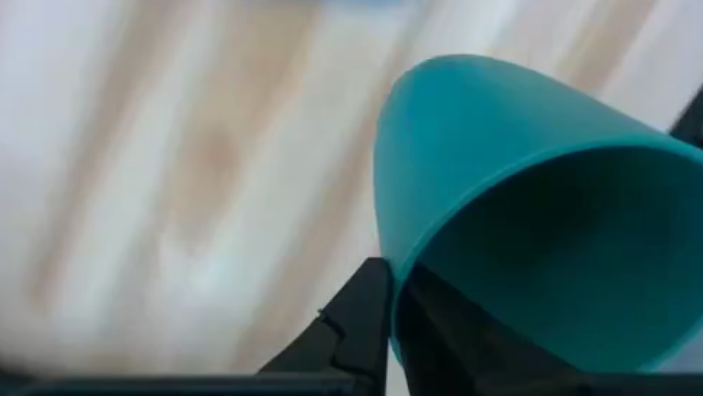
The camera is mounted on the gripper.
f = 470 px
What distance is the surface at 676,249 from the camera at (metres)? It's roughly 0.116 m from the lens.
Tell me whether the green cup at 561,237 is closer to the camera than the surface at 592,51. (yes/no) yes
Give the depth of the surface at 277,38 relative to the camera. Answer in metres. The camera is 0.244 m from the surface at 277,38.
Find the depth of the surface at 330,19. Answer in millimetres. About 245 mm from the camera.
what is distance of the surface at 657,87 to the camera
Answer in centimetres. Somewhere near 29.9 cm.
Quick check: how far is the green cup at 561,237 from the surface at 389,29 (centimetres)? Estimated: 15.6 cm.
